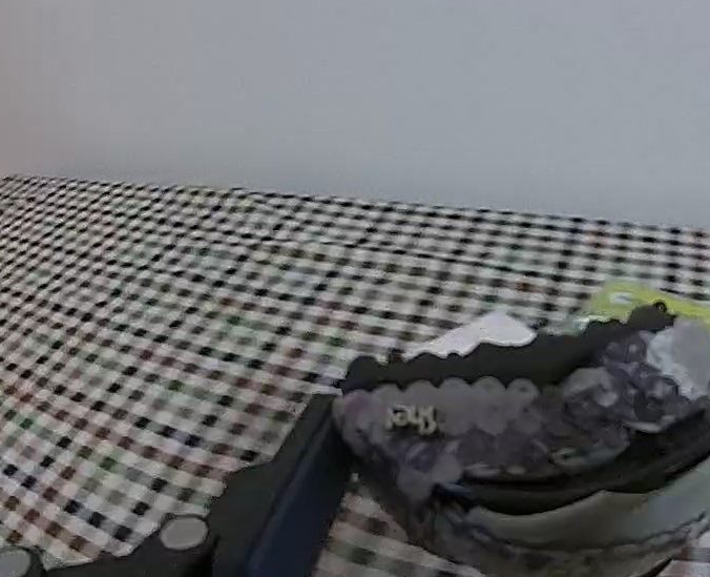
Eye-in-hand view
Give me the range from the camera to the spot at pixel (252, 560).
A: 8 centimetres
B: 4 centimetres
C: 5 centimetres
A
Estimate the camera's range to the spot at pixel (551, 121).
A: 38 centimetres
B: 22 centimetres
A
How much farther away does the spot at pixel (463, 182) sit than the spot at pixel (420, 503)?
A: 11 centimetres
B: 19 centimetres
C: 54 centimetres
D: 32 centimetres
D
